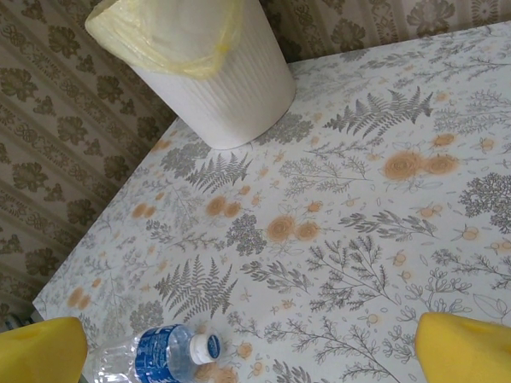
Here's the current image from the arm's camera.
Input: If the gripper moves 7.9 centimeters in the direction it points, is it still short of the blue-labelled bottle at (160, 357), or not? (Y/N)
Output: Y
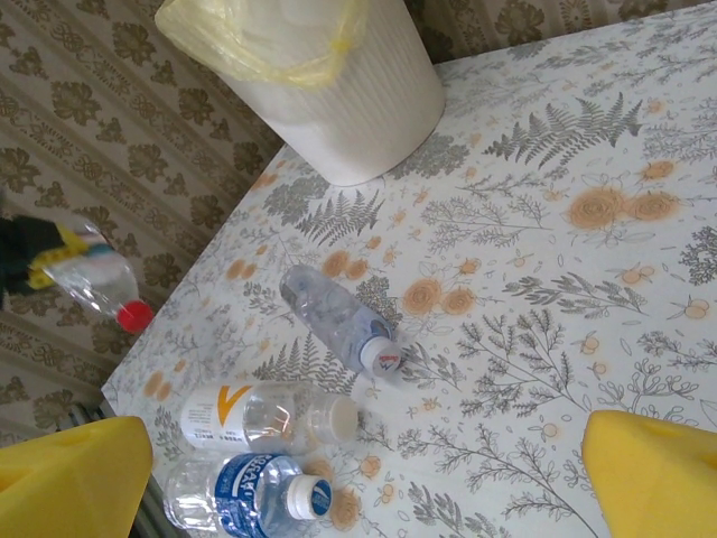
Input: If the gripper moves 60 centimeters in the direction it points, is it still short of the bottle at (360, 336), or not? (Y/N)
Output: N
